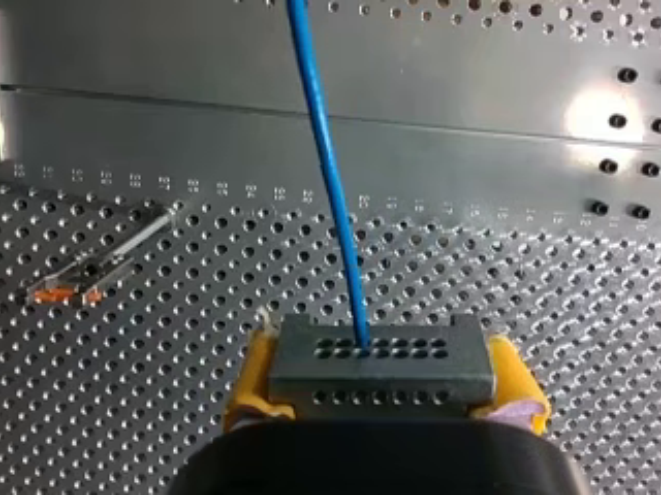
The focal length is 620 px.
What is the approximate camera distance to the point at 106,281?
314 millimetres

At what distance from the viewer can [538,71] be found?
0.410m

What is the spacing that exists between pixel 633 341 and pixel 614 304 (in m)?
0.035

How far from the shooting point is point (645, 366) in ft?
1.523

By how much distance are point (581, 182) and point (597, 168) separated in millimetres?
15

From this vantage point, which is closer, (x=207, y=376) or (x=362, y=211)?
(x=362, y=211)

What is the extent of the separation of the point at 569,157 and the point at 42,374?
423 mm

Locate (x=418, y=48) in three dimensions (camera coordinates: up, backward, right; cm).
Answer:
(13.1, -41.1, 5.8)

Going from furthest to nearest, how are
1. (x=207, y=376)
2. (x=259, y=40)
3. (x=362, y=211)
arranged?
(x=207, y=376) → (x=362, y=211) → (x=259, y=40)

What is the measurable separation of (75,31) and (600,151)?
14.12 inches

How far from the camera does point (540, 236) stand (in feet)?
1.457

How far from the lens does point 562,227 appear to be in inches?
17.26

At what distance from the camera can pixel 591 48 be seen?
404 mm

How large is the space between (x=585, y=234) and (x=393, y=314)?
5.96 inches

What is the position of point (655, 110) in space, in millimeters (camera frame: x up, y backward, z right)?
(93, -412, 220)

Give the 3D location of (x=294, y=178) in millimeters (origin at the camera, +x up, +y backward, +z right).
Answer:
(48, -440, -25)

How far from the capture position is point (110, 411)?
50.2 cm

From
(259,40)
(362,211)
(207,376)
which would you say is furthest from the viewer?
(207,376)

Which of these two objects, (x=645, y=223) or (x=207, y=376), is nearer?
(x=645, y=223)

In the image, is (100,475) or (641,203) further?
(100,475)

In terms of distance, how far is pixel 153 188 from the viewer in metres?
0.448

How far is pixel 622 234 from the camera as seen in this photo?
17.20 inches

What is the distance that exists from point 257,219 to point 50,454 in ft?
0.855
